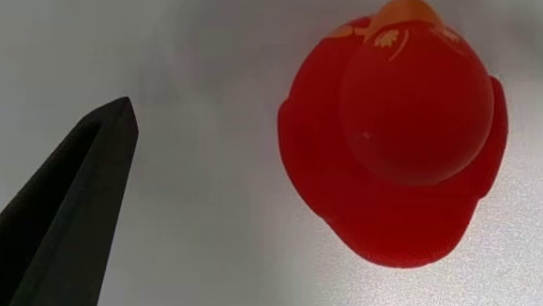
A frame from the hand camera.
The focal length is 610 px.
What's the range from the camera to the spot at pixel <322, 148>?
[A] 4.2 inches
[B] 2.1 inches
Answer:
[A]
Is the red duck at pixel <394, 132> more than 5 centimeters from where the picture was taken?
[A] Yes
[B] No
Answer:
[A]
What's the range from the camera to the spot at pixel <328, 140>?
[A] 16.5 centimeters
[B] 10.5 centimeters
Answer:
[B]
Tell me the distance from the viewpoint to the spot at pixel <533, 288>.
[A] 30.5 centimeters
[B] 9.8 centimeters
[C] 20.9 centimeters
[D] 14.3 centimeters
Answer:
[D]
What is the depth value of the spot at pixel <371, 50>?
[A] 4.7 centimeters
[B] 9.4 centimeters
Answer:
[B]
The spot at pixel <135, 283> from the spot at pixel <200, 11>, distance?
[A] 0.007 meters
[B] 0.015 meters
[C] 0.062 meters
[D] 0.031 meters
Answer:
[C]
